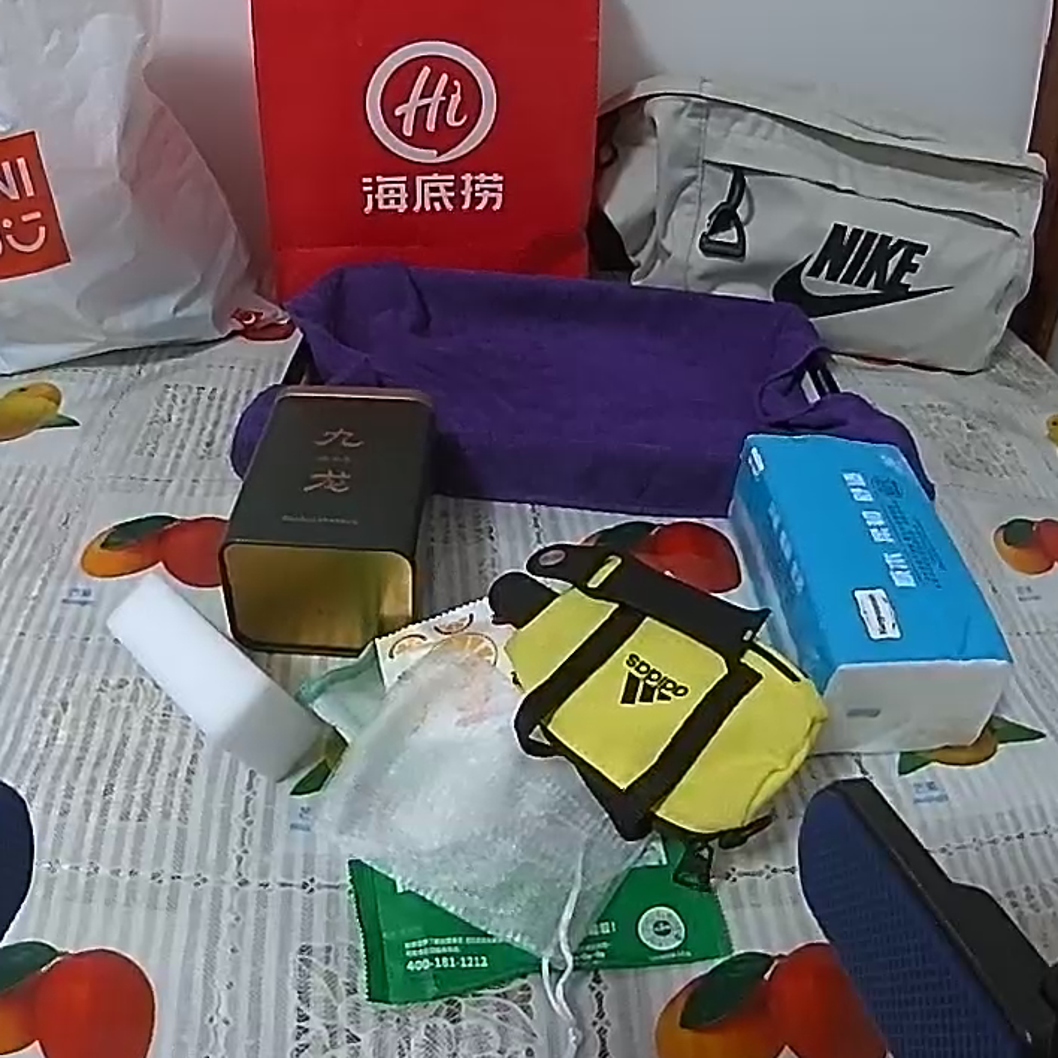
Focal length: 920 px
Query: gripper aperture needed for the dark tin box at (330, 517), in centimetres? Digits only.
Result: 7.7
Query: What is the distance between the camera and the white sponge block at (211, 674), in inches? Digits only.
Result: 12.3
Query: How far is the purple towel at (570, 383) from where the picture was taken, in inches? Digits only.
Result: 22.5
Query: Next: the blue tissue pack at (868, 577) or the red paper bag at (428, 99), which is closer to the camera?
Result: blue tissue pack
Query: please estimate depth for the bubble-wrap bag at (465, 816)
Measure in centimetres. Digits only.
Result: 30.8
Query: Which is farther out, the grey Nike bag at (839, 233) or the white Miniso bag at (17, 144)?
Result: grey Nike bag
